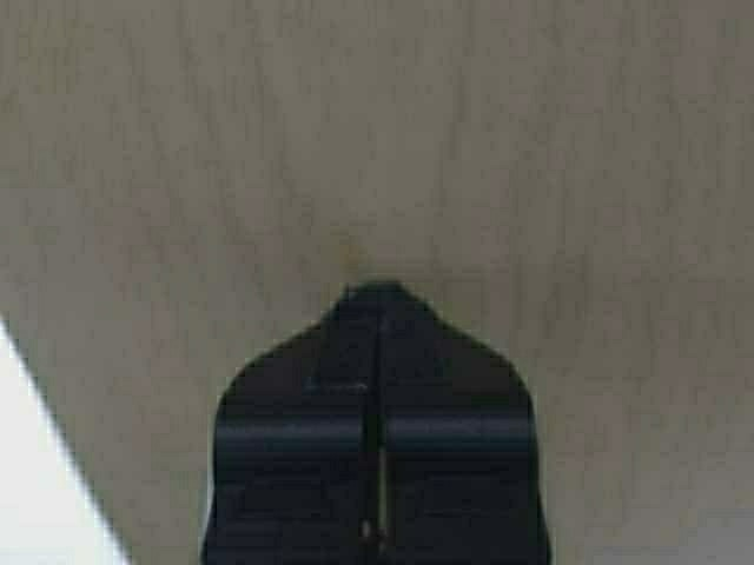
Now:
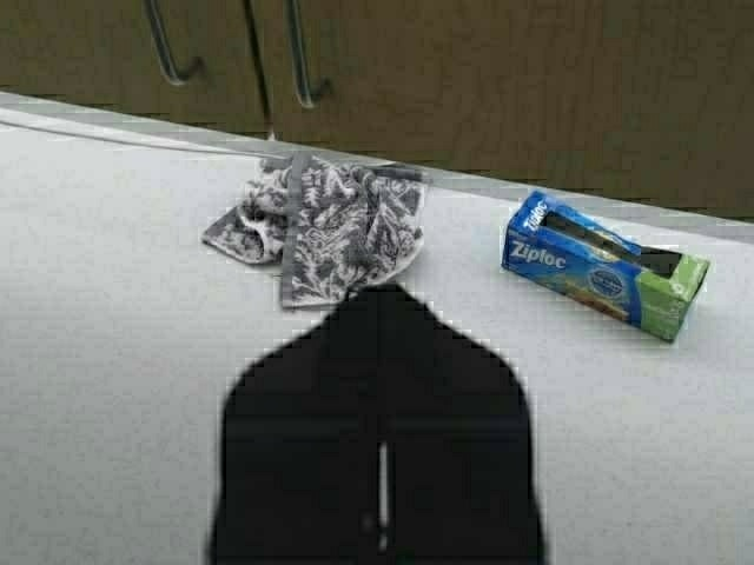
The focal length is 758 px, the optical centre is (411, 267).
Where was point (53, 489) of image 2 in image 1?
out of view
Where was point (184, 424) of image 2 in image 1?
out of view
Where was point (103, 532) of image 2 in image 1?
out of view
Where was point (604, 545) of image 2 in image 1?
out of view
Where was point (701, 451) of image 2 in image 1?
out of view
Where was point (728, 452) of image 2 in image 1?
out of view
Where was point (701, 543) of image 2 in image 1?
out of view
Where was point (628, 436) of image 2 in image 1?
out of view
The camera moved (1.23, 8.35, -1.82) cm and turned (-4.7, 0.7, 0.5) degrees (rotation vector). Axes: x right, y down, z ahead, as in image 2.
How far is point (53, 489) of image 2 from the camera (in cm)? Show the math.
In image 1: out of view, so can't triangulate
Depth by eye ≈ 61.9 cm
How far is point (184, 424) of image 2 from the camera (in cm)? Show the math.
In image 1: out of view, so can't triangulate
Depth by eye ≈ 65.7 cm
